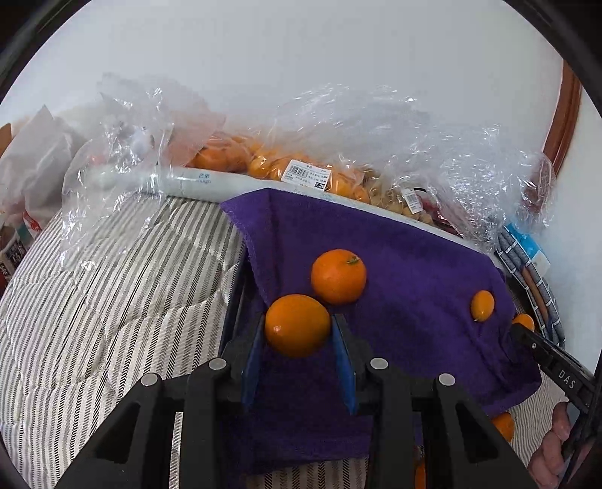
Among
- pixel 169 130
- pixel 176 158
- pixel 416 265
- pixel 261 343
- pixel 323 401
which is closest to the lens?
pixel 261 343

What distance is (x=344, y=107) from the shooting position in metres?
0.281

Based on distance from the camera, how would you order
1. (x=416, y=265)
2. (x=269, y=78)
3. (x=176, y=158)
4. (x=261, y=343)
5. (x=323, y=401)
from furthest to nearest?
(x=269, y=78), (x=416, y=265), (x=176, y=158), (x=323, y=401), (x=261, y=343)

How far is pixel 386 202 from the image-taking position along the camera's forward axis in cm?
28.7

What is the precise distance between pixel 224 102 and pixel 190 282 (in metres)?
0.284

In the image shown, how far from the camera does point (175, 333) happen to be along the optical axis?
0.442ft

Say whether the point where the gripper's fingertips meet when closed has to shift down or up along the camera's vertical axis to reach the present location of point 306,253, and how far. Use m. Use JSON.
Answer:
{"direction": "up", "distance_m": 0.041}

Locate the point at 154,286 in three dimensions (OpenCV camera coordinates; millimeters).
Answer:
(-110, 20, 153)

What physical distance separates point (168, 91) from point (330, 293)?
23.3 cm

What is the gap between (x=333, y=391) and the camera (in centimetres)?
12.9

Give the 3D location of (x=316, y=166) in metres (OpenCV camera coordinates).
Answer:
(0.025, -0.122, 0.283)

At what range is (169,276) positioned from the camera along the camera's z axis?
0.163m

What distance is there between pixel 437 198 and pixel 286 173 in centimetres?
21.5

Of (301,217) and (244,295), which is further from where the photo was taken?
(301,217)

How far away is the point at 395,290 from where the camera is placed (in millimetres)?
202

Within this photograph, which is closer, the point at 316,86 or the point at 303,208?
the point at 303,208

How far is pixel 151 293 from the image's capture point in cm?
14.8

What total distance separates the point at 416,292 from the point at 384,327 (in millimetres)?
65

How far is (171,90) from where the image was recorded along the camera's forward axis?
154mm

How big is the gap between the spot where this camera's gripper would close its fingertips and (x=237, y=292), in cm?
3.8

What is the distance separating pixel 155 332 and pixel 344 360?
0.405 feet

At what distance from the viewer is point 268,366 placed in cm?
13.1

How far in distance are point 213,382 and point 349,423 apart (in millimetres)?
97

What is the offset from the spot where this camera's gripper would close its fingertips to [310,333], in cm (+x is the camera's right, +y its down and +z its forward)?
(0.6, -0.1, -2.7)

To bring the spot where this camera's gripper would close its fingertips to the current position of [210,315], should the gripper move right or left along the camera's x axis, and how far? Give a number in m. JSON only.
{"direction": "left", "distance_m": 0.061}

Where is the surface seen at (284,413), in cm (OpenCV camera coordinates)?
(-0.8, 8.8, 11.2)
